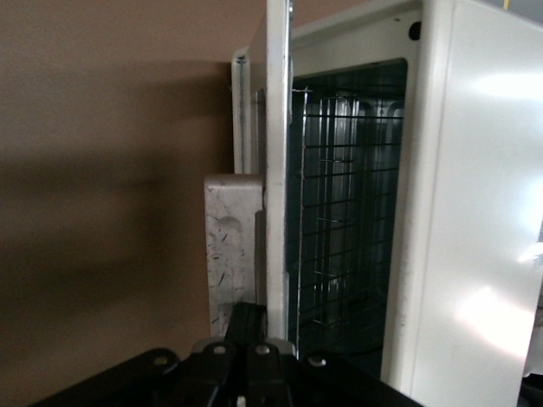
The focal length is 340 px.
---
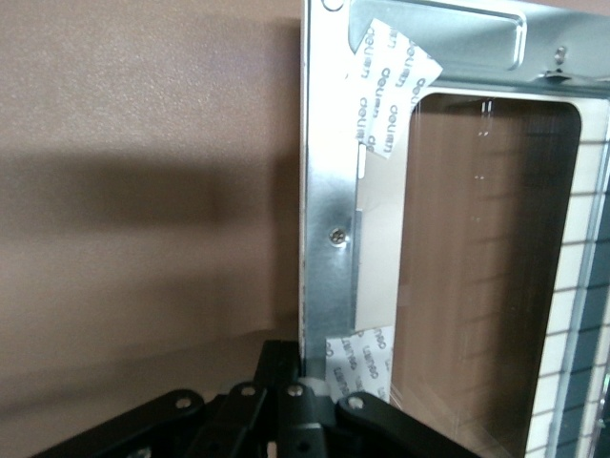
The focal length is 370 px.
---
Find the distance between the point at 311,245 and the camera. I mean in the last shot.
About 4.9 inches.

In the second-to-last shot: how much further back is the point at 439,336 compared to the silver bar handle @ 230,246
About 1.5 inches.

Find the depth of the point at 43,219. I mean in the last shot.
About 5.1 inches.

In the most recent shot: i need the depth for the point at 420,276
About 7.7 inches.

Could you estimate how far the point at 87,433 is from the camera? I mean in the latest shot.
About 3.5 inches.

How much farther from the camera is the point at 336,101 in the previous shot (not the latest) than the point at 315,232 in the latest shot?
7.9 inches.

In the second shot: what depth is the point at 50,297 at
About 5.3 inches.

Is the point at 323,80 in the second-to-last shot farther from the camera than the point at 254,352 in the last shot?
Yep.

